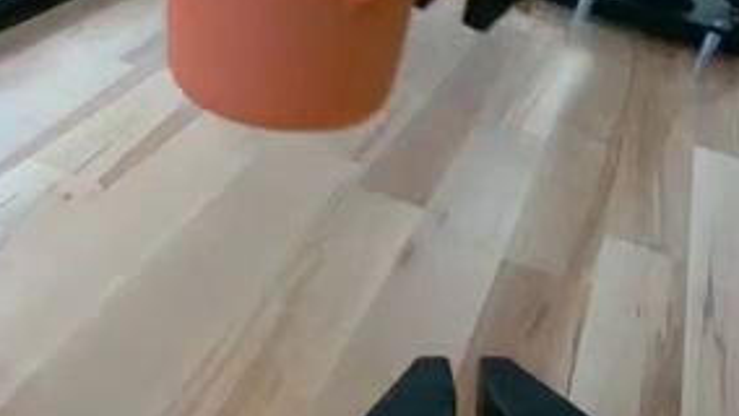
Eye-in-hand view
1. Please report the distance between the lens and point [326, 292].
~35.4 cm
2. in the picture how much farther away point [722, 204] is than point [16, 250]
~13.5 cm
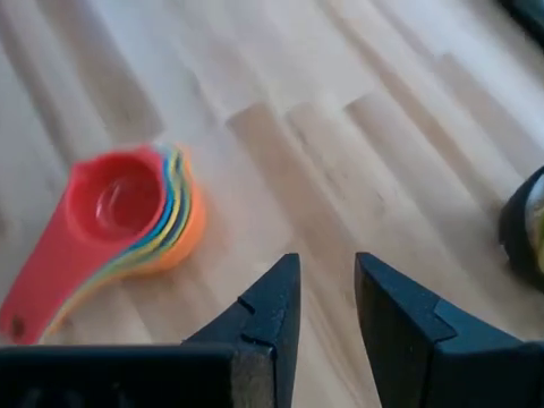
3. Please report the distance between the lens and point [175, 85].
~32.8 cm
